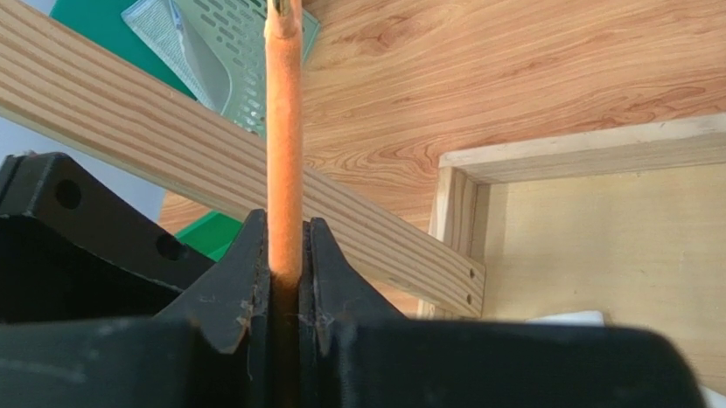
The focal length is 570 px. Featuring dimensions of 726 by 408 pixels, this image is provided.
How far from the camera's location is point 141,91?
25.6 cm

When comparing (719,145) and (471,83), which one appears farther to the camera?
(471,83)

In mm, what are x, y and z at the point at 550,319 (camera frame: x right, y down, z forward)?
(144, 89, 467)

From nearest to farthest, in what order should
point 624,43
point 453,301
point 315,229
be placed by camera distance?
point 315,229
point 453,301
point 624,43

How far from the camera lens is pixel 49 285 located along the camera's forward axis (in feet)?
0.450

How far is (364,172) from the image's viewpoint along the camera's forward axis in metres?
0.654

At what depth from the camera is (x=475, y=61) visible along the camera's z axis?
24.16 inches

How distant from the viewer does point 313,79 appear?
0.780 meters

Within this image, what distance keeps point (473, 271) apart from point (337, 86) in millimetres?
348

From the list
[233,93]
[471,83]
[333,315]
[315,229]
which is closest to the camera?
[333,315]

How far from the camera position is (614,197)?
1.545 ft

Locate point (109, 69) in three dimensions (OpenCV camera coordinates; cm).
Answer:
(-11.7, -6.2, 24.4)

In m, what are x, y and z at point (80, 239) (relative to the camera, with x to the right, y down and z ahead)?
(-0.070, 0.009, 0.133)

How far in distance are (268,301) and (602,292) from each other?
409 millimetres

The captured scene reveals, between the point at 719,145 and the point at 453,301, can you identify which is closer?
the point at 719,145

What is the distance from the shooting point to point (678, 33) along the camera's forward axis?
49.1 centimetres

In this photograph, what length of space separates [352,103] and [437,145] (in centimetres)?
15.5

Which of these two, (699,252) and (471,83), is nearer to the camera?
(699,252)

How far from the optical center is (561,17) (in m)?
0.566

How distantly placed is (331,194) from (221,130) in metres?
0.093

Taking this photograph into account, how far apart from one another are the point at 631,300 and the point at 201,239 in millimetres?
514

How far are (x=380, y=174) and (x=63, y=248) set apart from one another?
514 millimetres

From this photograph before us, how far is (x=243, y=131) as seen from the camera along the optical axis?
12.02 inches
